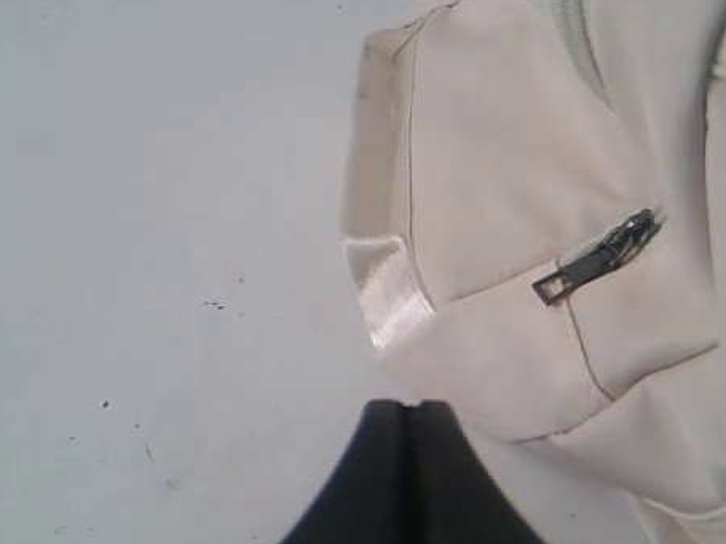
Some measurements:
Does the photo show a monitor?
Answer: Nope
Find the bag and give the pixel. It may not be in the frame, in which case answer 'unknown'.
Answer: 527,139
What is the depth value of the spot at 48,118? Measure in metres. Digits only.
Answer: 0.44
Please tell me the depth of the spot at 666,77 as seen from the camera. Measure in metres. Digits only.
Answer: 0.15
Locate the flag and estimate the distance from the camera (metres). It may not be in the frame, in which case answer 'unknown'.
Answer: unknown
